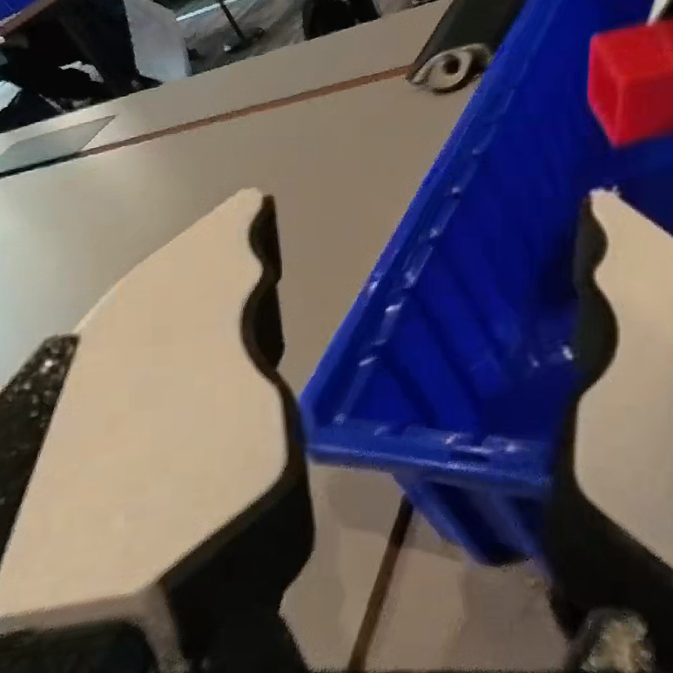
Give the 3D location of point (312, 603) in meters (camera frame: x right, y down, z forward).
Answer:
(-0.008, 0.114, 0.331)

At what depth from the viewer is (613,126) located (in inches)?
9.61

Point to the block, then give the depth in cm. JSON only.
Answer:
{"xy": [647, 79], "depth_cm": 22.3}

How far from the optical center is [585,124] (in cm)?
46.3

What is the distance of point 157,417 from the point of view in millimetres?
85

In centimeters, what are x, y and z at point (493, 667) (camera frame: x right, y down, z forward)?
(6.1, 12.1, 27.5)

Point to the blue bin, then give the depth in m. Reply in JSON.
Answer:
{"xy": [498, 269], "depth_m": 0.358}

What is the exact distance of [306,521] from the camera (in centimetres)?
7.9

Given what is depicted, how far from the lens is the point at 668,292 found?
9.4 centimetres

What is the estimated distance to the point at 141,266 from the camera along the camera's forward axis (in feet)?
0.352

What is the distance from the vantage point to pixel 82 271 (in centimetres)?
70.8

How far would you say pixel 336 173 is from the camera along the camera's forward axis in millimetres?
604

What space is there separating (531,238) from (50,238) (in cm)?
60.0
